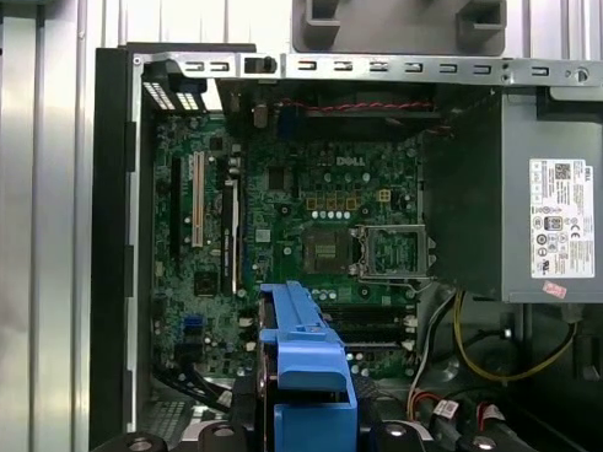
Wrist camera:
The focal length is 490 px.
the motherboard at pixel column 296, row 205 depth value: 454 millimeters
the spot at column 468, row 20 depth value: 466 millimeters
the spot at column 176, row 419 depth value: 407 millimeters
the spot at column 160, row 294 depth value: 440 millimeters
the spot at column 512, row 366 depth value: 482 millimeters
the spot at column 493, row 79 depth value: 311 millimeters
